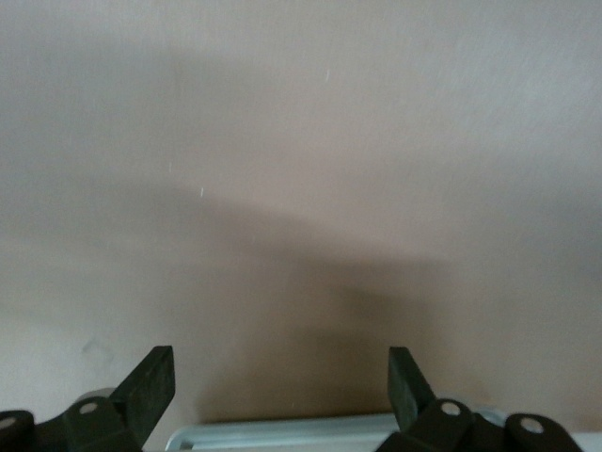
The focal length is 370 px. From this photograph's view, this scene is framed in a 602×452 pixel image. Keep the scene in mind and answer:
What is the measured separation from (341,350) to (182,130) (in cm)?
20.0

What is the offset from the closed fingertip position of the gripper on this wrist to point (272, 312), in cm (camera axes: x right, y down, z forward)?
(-1.4, 0.0, 11.3)

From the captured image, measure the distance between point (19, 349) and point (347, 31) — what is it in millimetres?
355

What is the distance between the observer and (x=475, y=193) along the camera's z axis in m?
0.235

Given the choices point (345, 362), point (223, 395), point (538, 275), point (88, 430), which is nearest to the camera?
point (88, 430)

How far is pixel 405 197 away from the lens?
0.238 metres

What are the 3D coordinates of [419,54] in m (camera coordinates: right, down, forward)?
(0.066, -0.100, 0.206)

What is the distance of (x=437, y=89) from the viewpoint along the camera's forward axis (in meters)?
0.213

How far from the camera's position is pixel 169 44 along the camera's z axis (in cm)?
21.0

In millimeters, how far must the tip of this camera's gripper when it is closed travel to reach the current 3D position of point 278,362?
140

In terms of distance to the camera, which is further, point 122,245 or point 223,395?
point 223,395

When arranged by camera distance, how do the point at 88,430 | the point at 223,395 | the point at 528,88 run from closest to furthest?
1. the point at 88,430
2. the point at 528,88
3. the point at 223,395

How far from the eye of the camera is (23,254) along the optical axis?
26.9cm

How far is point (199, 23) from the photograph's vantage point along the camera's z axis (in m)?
0.205

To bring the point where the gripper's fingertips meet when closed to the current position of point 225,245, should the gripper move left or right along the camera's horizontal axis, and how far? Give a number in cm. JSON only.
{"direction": "left", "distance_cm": 4.5}

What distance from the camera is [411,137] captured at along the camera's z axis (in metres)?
0.224

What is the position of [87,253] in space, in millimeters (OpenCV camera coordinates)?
(-159, 17, 266)

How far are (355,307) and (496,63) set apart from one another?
18.1 cm

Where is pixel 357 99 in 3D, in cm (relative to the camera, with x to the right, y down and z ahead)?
(3.2, -7.8, 21.7)

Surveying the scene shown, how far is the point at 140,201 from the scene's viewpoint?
0.248 metres

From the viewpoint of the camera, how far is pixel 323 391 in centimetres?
30.6

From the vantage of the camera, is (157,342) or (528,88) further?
(157,342)

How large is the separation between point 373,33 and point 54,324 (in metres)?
0.319

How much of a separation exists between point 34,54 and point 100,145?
61 millimetres

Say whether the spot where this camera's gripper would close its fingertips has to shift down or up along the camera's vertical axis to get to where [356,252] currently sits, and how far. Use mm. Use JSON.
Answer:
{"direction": "up", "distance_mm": 46}

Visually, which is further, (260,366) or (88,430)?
(260,366)

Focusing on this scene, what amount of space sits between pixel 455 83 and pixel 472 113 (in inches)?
0.82
